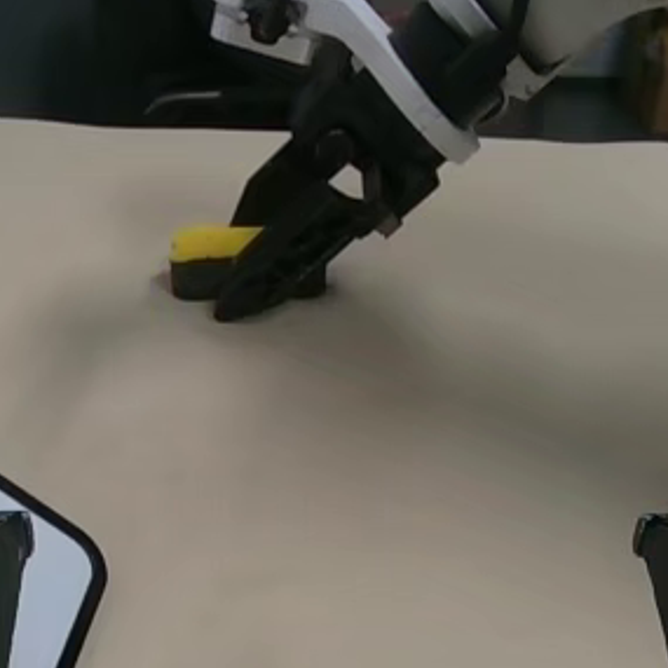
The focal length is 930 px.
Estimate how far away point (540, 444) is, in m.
0.368
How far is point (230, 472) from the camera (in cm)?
36.3
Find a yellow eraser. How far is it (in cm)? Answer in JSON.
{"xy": [207, 240], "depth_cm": 46.0}
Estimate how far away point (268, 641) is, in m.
0.294
